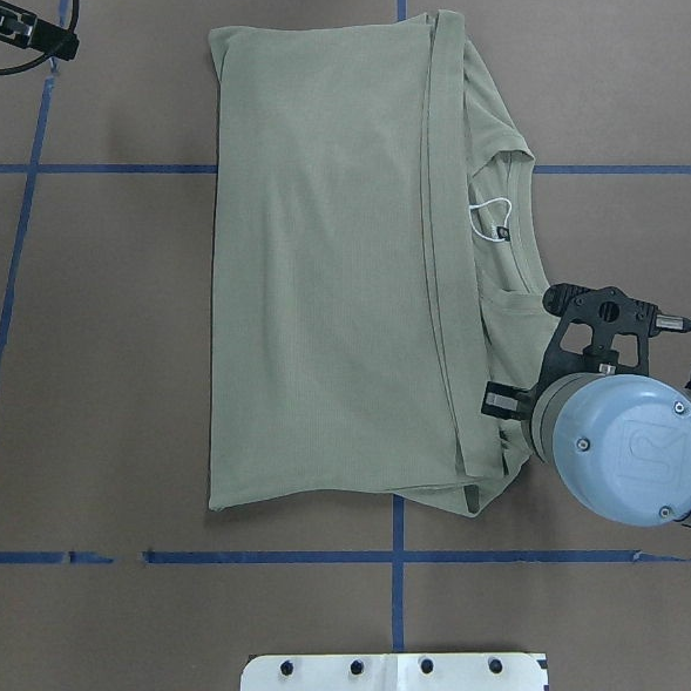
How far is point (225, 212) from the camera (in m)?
0.86
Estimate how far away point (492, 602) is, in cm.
74.3
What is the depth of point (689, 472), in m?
0.42
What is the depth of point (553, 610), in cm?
74.2
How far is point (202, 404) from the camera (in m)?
0.80
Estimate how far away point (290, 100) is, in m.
0.90
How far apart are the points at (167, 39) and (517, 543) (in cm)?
67.7
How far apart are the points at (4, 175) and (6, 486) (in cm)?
33.5
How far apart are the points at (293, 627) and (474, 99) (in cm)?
57.5
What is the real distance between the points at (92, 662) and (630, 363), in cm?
56.9
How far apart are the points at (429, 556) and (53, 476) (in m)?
0.36
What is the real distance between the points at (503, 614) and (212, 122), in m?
0.59
